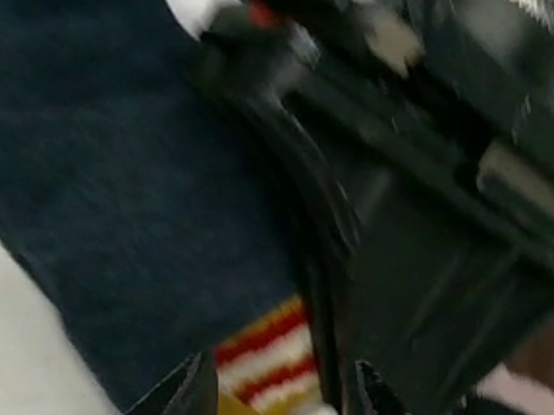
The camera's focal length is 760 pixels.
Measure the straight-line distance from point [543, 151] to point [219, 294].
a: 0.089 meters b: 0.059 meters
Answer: a
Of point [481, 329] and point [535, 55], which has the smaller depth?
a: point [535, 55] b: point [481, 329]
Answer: a
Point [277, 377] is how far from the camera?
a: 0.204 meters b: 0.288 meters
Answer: a
